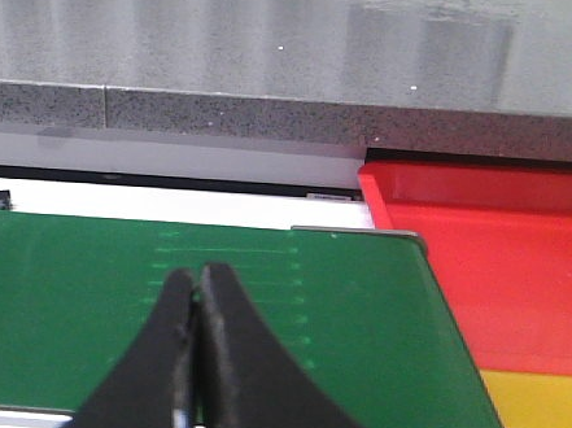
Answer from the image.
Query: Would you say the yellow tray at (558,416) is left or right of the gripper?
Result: right
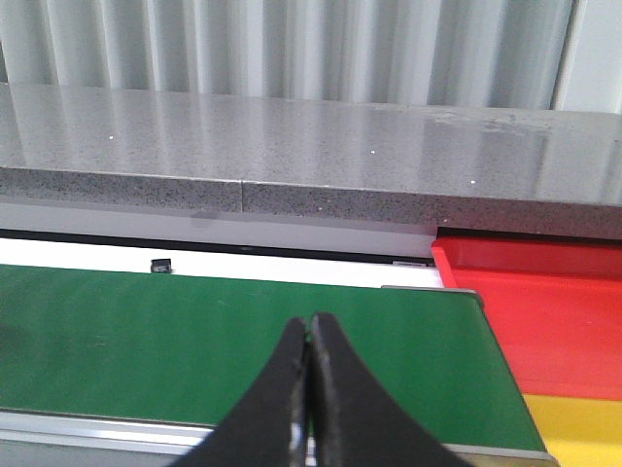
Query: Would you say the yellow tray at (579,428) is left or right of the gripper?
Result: right
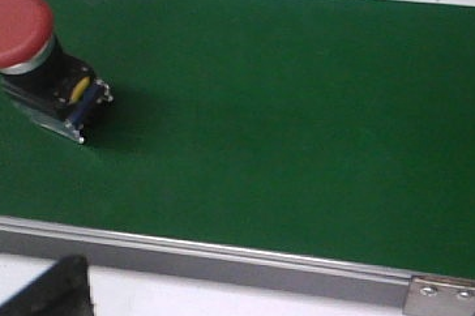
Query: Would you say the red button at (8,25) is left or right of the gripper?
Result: left
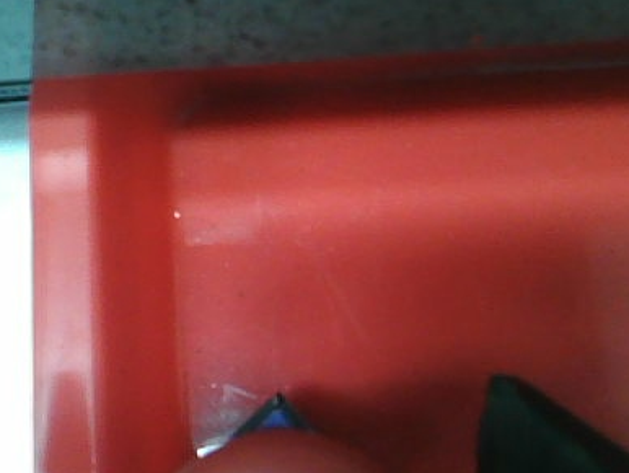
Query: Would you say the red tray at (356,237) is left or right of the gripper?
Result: right
